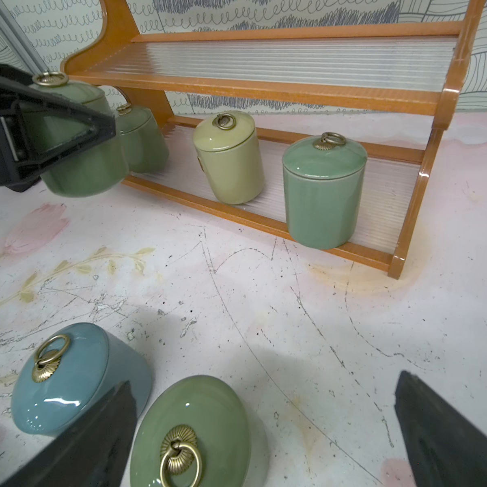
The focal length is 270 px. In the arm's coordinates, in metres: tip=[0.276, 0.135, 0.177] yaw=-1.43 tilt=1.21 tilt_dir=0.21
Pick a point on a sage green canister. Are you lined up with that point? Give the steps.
Sage green canister: at (93, 171)
Where the gripper would land if lowered vertically: (299, 457)
Gap right in the image ≈ -0.158 m
Gap up in the image ≈ 0.177 m
Image right, in the arm's axes = (cos(yaw), sin(yaw)) = (cos(-1.43), sin(-1.43)) = (0.140, -0.990)
Image up, in the arm's axes = (-sin(yaw), cos(yaw)) = (0.990, 0.140)
Move = gap right × image right + gap up × image up = -0.158 × (0.140, -0.990) + 0.177 × (0.990, 0.140) = (0.153, 0.181) m
Target = tip + move = (0.276, 0.135) + (0.153, 0.181) = (0.429, 0.316) m
Length of the move = √(0.153² + 0.181²) = 0.237 m
Lined up (within 0.02 m)? 0.237 ≥ 0.02, so no
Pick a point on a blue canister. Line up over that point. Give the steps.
Blue canister: at (82, 360)
Where the gripper would land if lowered vertically: (299, 457)
Gap right in the image ≈ -0.152 m
Gap up in the image ≈ 0.047 m
Image right, in the arm's axes = (cos(yaw), sin(yaw)) = (cos(-1.43), sin(-1.43)) = (0.140, -0.990)
Image up, in the arm's axes = (-sin(yaw), cos(yaw)) = (0.990, 0.140)
Move = gap right × image right + gap up × image up = -0.152 × (0.140, -0.990) + 0.047 × (0.990, 0.140) = (0.025, 0.157) m
Target = tip + move = (0.276, 0.135) + (0.025, 0.157) = (0.301, 0.292) m
Length of the move = √(0.025² + 0.157²) = 0.159 m
Already lined up (within 0.02 m)? 0.159 ≥ 0.02, so no
